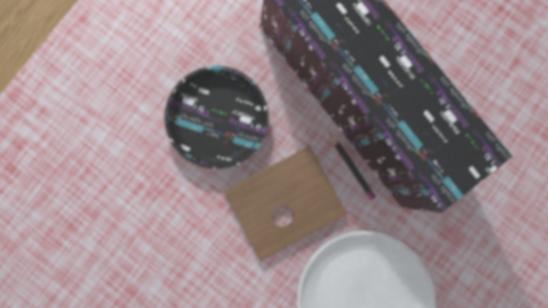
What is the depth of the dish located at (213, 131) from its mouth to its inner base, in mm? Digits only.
17
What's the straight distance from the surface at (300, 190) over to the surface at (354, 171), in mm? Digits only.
64
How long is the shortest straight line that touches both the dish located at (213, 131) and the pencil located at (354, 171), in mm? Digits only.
70
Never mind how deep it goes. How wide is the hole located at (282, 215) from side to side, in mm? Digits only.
24
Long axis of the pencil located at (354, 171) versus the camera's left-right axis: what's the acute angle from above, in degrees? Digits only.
57
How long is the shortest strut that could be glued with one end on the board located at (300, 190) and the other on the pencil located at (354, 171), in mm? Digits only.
24
